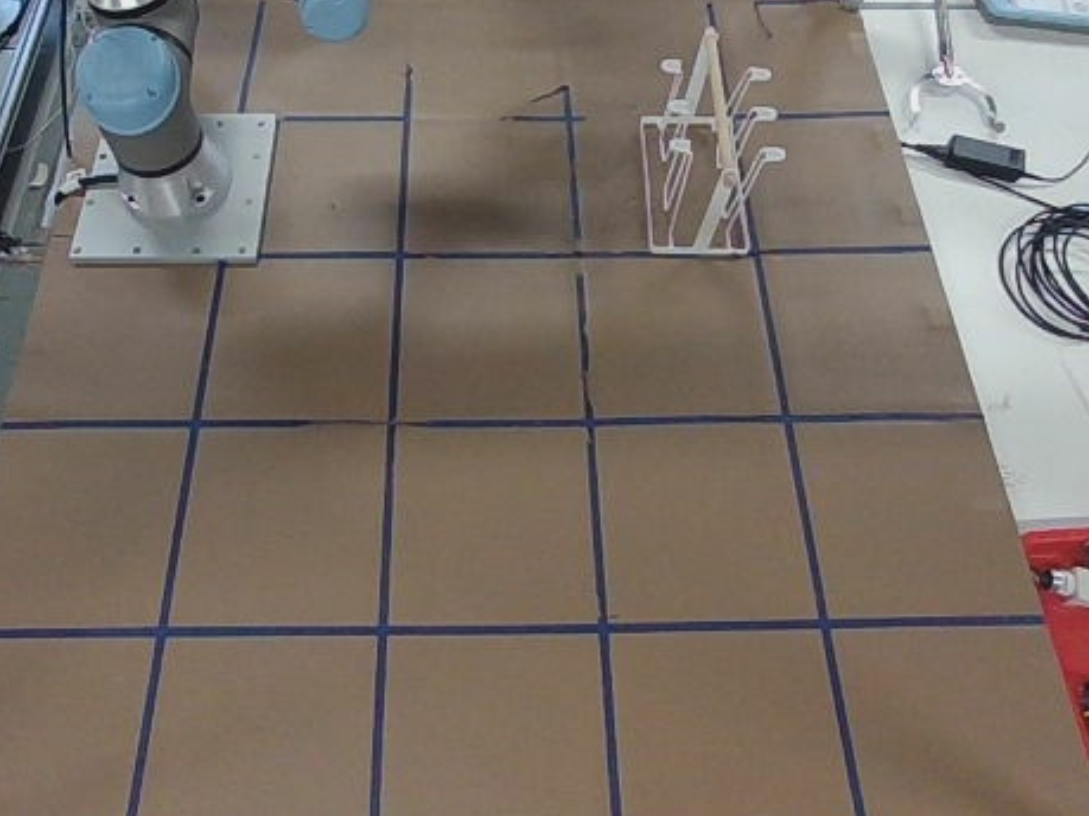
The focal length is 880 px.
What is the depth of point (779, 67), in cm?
133.7
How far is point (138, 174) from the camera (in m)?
1.16
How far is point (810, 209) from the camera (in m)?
1.21
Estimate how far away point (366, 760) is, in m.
0.88
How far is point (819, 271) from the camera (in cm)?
115.4
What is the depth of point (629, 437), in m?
1.05
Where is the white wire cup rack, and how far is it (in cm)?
(708, 198), 107.2 cm
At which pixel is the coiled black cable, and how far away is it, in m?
(1078, 271), 1.214 m
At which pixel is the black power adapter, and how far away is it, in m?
(962, 148), 1.333 m
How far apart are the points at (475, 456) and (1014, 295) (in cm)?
79.8
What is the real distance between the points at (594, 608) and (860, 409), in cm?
40.5
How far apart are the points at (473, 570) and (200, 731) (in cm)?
32.1
